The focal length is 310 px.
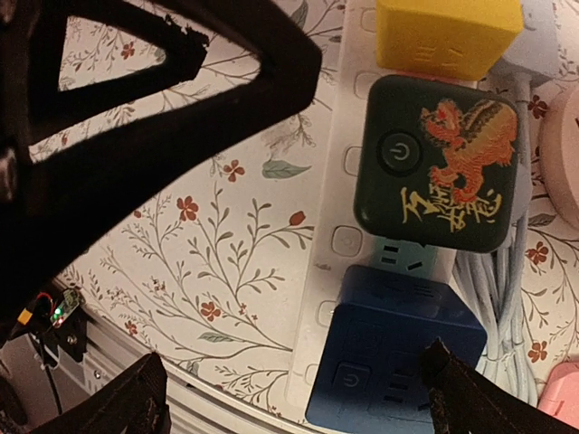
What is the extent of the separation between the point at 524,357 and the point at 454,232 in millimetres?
147

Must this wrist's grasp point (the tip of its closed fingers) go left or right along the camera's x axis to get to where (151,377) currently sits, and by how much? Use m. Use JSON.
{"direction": "left", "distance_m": 0.046}

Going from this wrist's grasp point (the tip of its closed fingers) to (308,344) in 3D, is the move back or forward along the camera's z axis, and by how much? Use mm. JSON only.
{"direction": "forward", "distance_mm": 74}

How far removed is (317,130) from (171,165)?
15.2 cm

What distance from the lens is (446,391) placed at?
0.077m

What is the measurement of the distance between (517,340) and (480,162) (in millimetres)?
135

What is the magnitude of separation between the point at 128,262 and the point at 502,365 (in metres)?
0.296

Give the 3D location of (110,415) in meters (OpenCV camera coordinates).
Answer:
(-0.046, 0.051, 0.058)

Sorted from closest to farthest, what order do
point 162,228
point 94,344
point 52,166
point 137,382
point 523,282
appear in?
1. point 52,166
2. point 137,382
3. point 523,282
4. point 162,228
5. point 94,344

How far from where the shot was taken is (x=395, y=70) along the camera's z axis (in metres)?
0.145

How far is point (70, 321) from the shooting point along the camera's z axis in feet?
0.833

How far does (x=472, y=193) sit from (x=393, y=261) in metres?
0.072

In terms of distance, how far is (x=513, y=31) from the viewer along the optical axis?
7.9 cm

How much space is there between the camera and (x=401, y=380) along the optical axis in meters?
0.097

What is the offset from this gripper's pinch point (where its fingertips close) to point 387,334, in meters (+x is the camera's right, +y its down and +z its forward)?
(0.032, -0.011, 0.004)

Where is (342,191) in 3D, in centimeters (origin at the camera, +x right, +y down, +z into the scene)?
(2.6, -1.2, 15.7)

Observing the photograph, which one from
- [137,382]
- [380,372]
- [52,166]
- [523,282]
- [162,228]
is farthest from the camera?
[162,228]

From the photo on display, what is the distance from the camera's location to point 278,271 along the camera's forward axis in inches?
7.93

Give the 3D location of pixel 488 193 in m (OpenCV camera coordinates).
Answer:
(0.065, -0.007, 0.087)

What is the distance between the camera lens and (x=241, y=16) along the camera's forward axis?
0.045m

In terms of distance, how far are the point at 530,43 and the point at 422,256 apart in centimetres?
14.5

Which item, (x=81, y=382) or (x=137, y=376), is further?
(x=81, y=382)

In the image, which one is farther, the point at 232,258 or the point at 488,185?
the point at 232,258

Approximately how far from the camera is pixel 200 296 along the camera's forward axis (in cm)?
21.8

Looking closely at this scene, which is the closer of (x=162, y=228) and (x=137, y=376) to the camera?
(x=137, y=376)

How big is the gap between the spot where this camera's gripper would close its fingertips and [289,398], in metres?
0.103

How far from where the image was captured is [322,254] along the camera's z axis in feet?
0.532
